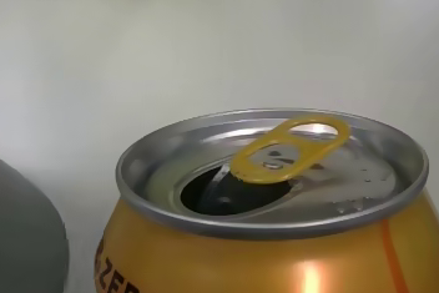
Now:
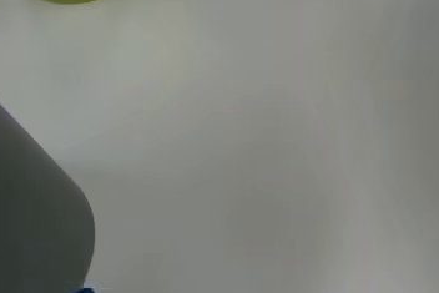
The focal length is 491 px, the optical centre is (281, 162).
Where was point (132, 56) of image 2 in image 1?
[140, 70]
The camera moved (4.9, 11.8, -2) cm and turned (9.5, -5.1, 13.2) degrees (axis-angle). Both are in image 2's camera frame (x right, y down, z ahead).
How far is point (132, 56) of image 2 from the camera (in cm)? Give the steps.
Match in image 1: (140, 70)
Lens distortion: small
With the camera's turn undone = (140, 70) rotated by (-9.5, 5.1, -13.2) degrees = (180, 181)
Parallax in y = 181 − 56 = 125 px
Pixels from centre = 181 − 162 = 19 px
Depth = (focal length × move down − pixels from centre × move ahead) / parallax = (491 × 11.8 − 19 × (-2)) / 125 = (5793.8 − (-38)) / 125 = 5831.8 / 125 = 46.7 cm
